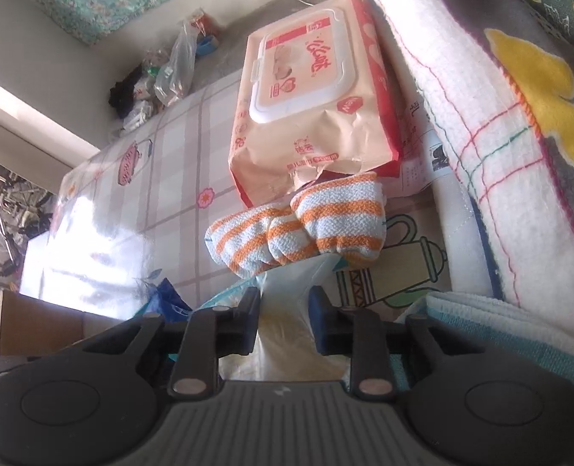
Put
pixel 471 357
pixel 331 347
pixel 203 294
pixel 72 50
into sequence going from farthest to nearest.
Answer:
pixel 72 50 > pixel 203 294 > pixel 331 347 > pixel 471 357

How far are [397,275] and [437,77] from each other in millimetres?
103

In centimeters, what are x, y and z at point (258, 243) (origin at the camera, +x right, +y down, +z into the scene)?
(-1.5, 0.5, 16.2)

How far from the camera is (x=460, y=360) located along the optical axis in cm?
6.3

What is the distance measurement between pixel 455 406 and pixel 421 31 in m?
0.150

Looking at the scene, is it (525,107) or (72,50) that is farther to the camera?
(72,50)

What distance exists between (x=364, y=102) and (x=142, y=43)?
207.3 centimetres

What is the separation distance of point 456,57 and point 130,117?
193.5cm

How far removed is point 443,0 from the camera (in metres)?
0.098

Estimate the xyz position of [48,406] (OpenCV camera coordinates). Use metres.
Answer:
(-0.047, 0.035, 0.042)

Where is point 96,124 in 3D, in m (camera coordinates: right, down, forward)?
(-1.158, -0.651, 1.575)

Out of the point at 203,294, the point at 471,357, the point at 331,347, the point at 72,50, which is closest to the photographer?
the point at 471,357

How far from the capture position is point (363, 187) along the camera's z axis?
0.138 metres

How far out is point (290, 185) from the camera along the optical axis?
184 mm

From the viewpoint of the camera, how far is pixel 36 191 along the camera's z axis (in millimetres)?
1790

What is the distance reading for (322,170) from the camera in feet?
0.559

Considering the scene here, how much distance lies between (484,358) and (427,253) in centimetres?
10.1

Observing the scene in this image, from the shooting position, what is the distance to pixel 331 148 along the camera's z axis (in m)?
0.165

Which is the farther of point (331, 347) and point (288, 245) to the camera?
point (288, 245)

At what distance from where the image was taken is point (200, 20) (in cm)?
146.3

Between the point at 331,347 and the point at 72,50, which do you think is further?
the point at 72,50

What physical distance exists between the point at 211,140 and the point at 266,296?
186 millimetres

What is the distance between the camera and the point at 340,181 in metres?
0.146
